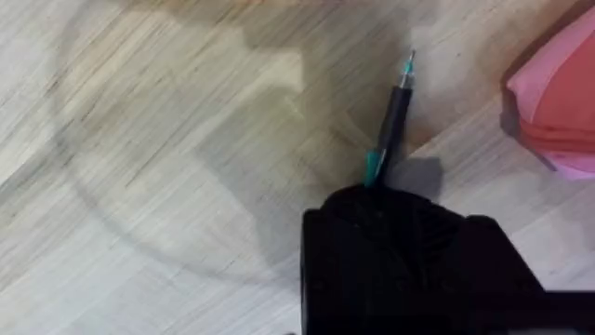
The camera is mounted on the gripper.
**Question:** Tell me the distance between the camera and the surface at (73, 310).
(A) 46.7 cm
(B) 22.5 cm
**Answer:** (B)

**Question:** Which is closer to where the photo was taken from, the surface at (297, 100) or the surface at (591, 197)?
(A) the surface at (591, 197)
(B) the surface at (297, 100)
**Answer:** (B)

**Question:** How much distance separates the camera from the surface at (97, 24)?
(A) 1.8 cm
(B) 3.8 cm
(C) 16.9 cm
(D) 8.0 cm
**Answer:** (C)

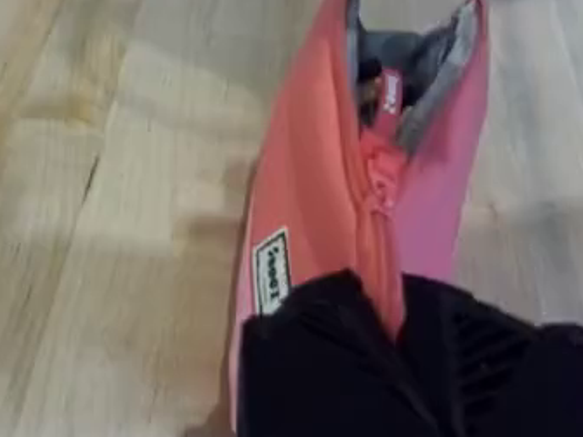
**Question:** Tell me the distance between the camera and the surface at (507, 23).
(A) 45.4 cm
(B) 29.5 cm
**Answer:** (A)

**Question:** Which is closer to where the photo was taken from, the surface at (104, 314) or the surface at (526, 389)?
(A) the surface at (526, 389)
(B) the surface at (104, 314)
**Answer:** (A)

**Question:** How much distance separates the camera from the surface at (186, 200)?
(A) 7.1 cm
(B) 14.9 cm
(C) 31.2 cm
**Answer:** (C)

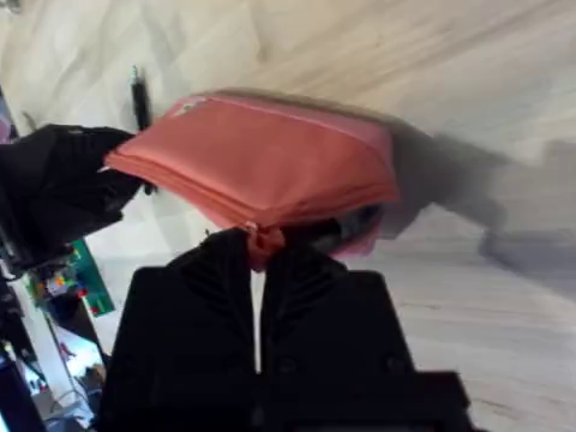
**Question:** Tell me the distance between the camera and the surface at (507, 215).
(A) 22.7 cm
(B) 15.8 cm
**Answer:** (A)

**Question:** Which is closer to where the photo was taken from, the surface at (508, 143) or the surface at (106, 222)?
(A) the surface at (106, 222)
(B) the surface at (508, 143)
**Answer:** (B)

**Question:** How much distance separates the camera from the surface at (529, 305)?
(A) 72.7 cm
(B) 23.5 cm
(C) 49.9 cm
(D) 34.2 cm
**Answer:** (B)

